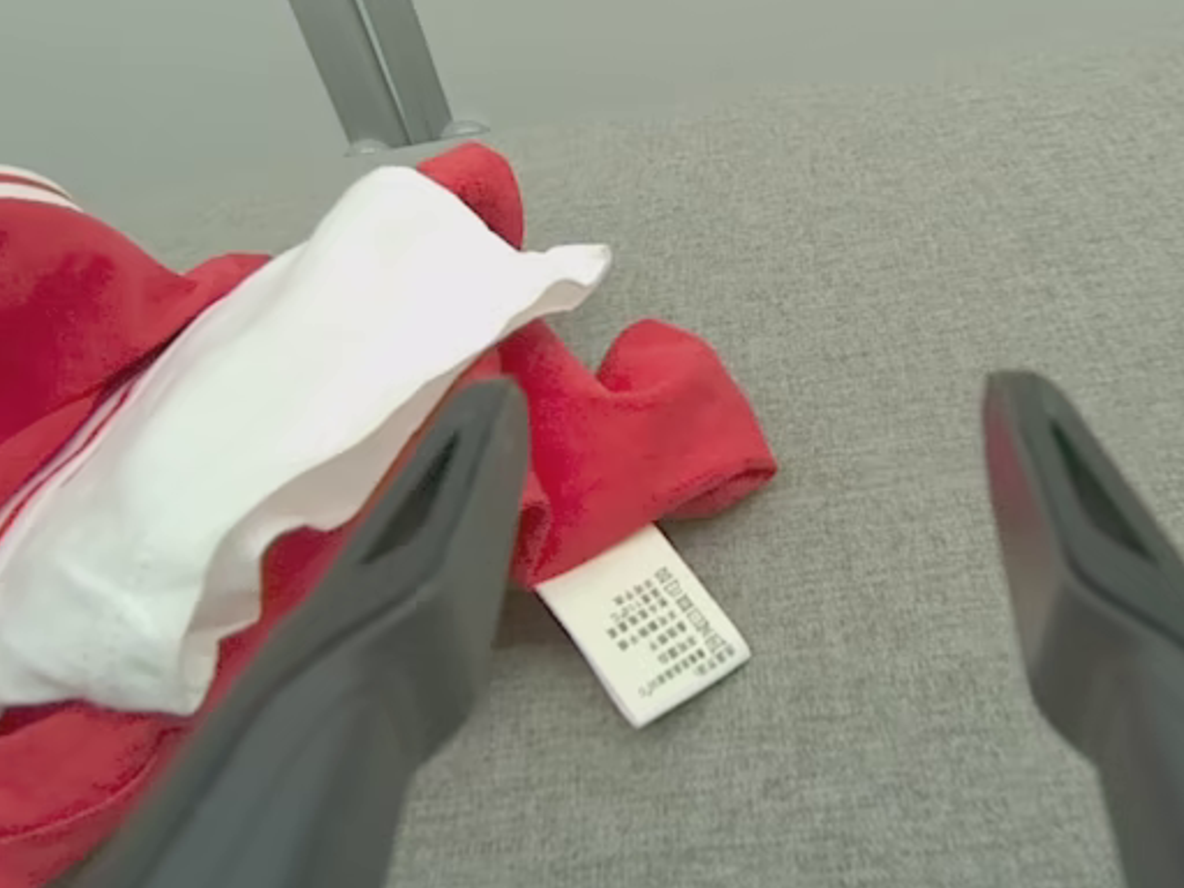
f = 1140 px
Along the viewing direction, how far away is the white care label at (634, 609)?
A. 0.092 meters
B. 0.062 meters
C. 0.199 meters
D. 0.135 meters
C
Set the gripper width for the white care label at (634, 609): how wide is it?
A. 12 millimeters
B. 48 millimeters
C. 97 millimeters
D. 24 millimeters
D
